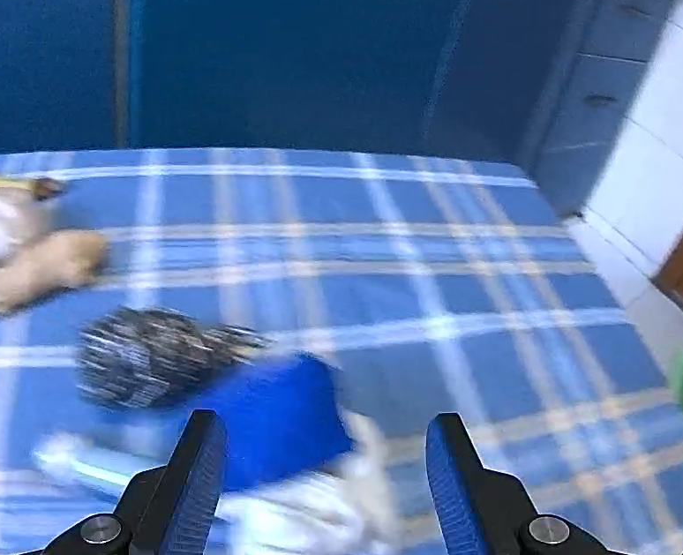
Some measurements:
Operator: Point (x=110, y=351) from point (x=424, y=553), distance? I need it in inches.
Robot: About 5.9 inches.
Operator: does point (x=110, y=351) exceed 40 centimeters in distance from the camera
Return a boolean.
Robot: False
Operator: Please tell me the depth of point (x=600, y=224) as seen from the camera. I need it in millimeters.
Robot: 1433 millimeters.
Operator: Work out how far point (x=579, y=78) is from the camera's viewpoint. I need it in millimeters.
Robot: The depth is 1003 millimeters.
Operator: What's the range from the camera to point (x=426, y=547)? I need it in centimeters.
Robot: 20.0 centimeters from the camera.
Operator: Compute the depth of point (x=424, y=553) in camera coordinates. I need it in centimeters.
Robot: Around 19.8 centimeters.
